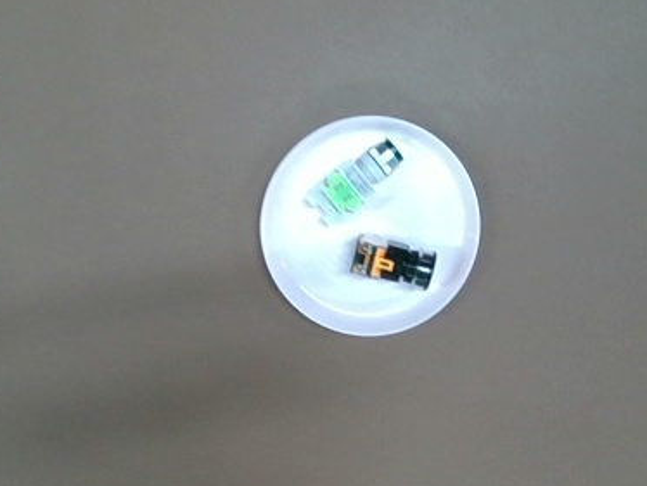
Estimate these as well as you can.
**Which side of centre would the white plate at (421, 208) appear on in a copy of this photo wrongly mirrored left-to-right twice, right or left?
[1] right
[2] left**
[1]

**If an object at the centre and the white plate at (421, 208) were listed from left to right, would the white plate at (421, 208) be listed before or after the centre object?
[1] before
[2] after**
[2]

